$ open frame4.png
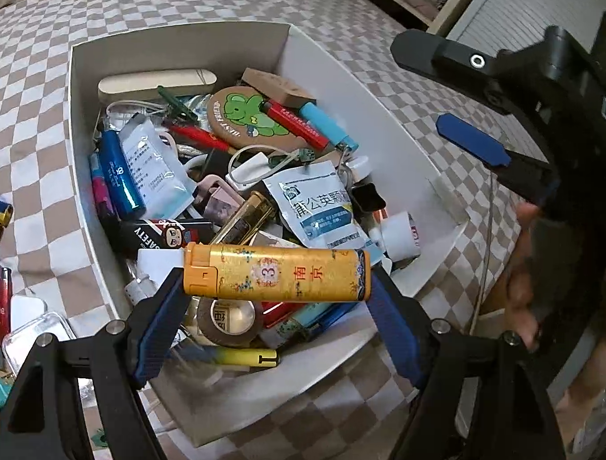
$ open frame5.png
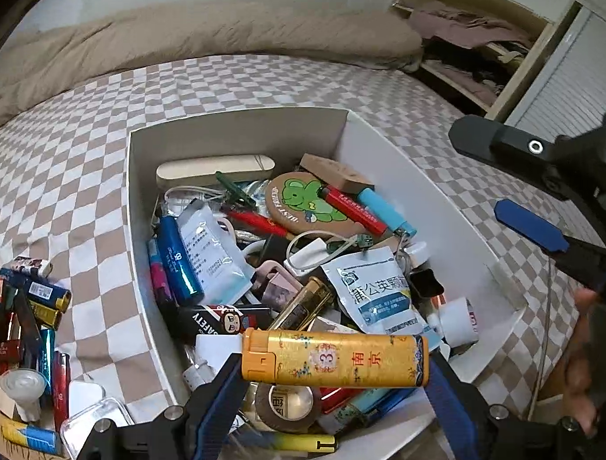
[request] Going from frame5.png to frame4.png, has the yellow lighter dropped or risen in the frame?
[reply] Risen
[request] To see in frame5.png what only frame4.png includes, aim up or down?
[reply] Down
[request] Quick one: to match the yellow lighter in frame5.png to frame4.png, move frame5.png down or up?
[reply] Up
